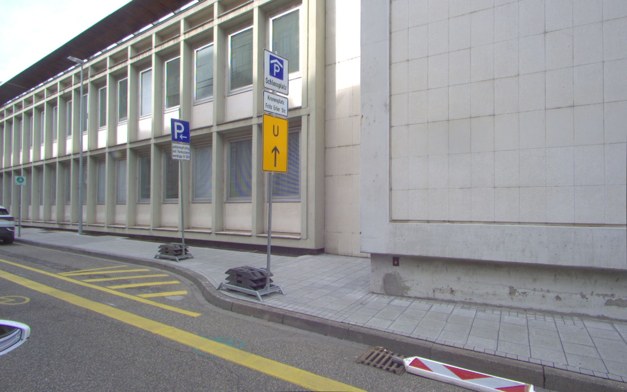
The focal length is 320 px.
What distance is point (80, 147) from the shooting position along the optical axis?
18.0 m

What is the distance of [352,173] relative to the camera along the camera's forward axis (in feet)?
29.8

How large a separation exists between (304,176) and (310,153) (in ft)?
2.19

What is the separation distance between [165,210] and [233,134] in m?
4.81

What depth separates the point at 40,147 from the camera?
21146mm

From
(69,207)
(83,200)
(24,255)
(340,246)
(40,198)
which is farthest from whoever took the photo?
(40,198)

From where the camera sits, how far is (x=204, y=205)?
12220 millimetres

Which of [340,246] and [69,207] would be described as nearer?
[340,246]

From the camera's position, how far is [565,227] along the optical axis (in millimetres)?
4247

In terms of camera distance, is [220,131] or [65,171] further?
[65,171]

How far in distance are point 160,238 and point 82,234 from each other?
5603 mm

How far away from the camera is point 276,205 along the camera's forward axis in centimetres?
1033

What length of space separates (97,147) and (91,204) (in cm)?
291

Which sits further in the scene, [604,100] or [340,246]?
[340,246]

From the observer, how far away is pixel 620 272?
13.2ft

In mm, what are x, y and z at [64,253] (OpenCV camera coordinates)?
(-8529, 1673, 10966)

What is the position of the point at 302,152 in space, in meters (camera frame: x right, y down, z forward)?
(-0.32, -1.38, 9.37)

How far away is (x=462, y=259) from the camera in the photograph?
4716 mm

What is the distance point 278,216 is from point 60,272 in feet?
18.6

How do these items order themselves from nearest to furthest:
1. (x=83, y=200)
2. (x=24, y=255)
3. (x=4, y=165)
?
1. (x=24, y=255)
2. (x=83, y=200)
3. (x=4, y=165)

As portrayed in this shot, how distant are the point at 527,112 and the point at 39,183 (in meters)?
26.8

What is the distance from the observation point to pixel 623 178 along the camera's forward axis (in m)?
3.98

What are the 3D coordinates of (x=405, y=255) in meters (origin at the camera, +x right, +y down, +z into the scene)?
(1.46, 0.83, 5.11)
